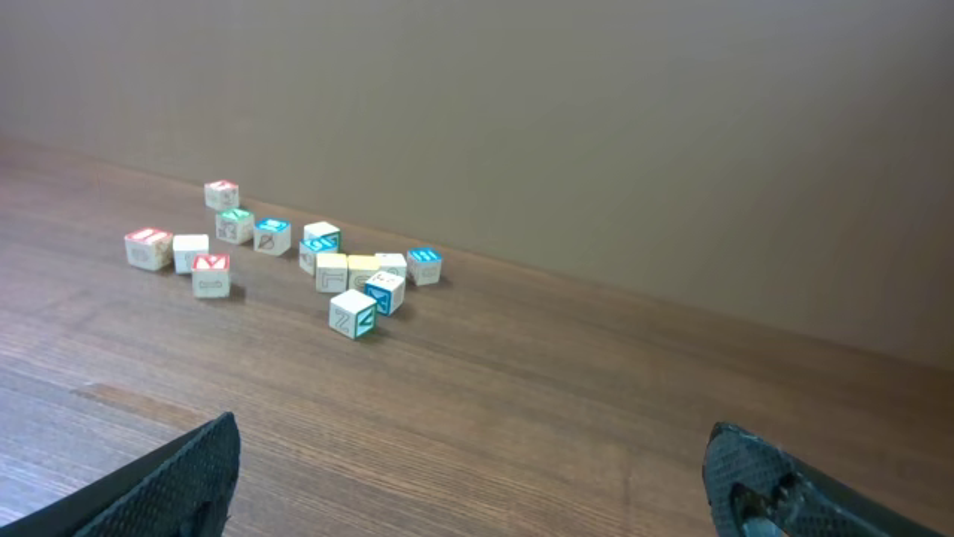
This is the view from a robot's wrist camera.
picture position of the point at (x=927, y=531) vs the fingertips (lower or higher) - lower
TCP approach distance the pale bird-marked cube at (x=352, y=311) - 29.4 centimeters
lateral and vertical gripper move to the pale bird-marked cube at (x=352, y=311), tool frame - 10.6 centimeters left, 13.8 centimeters down
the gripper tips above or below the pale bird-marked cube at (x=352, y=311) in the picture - below
